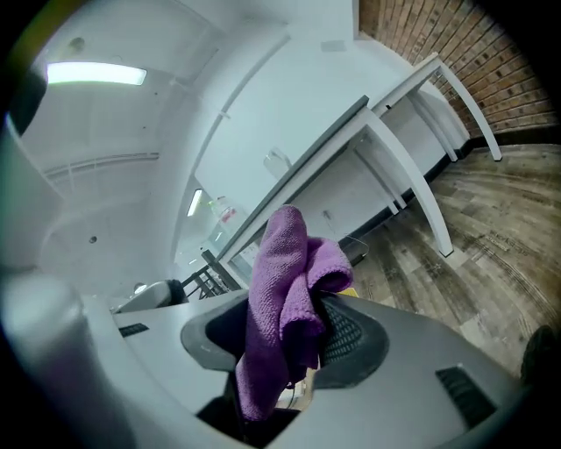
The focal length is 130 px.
Question: Does the point at (182, 205) lie beyond 100 cm of the camera? True or false?
Answer: True.

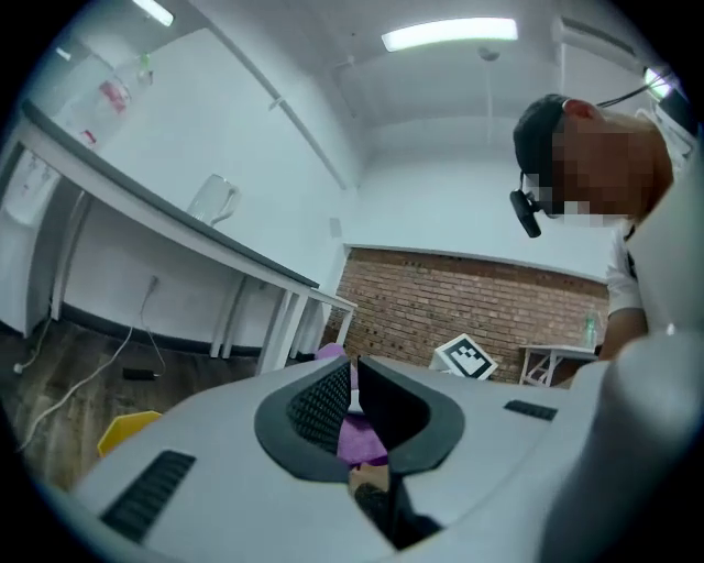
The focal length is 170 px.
Question: Does the point at (433, 219) lie beyond 300 cm of the camera? True or false?
Answer: False.

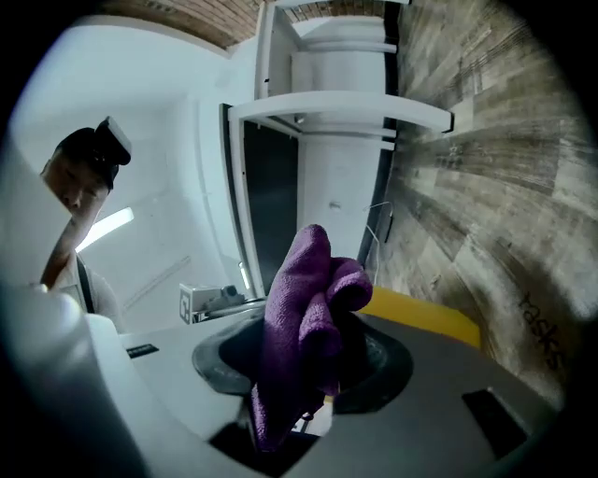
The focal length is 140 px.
Question: Does the point at (304, 199) lie beyond 290 cm of the camera? True or false?
Answer: False.

